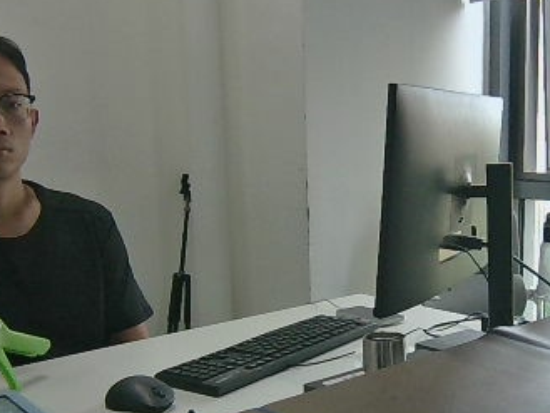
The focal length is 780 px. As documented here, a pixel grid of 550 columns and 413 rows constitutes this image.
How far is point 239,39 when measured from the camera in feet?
8.653

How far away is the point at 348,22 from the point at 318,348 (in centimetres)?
147.1

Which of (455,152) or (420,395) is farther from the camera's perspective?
(455,152)

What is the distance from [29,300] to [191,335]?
30.0 cm

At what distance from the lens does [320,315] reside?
1.597 meters

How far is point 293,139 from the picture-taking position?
2.510 meters

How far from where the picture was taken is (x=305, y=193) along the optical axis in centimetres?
249.6

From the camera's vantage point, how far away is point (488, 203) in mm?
1209

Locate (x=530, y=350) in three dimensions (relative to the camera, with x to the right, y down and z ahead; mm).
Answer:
(333, 187, 974)

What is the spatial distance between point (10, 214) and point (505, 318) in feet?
2.944

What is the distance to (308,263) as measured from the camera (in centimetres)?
251.7

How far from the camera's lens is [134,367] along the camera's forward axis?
1.338m

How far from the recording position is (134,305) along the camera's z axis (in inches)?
62.42

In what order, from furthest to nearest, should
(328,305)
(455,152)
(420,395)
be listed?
(328,305) → (455,152) → (420,395)

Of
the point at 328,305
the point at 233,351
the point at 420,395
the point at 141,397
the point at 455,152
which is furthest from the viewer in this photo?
the point at 328,305

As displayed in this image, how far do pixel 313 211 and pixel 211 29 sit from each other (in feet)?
2.313

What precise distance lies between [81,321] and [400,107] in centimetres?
78.2

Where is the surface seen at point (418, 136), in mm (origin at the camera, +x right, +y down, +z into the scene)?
(201, -99, 1084)

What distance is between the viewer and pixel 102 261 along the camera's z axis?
1.554 m

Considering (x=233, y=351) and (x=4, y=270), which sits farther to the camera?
(x=4, y=270)

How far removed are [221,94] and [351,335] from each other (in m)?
1.478

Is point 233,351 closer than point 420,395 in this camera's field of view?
No

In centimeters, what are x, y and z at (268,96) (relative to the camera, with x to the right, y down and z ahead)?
(-1.8, -35.4, 257.1)
